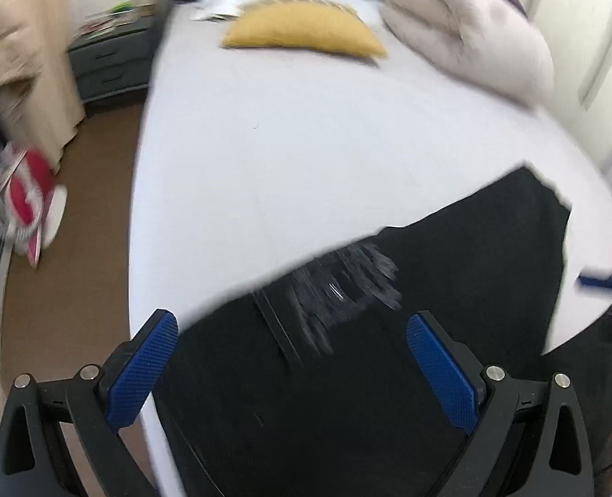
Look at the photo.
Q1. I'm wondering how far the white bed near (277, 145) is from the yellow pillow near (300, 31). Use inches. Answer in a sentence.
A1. The actual distance between the yellow pillow near (300, 31) and the white bed near (277, 145) is close to 16.9 inches.

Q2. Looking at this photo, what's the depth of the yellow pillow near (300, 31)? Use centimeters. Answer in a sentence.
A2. The camera sees the yellow pillow near (300, 31) at a depth of 49.3 centimeters.

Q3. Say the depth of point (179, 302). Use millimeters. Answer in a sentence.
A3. In camera coordinates, point (179, 302) has a depth of 185 millimeters.

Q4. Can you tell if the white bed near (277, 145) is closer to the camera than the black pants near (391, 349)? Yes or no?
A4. no

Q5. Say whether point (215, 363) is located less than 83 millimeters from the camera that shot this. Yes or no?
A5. no

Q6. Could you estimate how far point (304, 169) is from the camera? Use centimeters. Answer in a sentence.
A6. The distance from the camera to point (304, 169) is 27.6 centimeters.

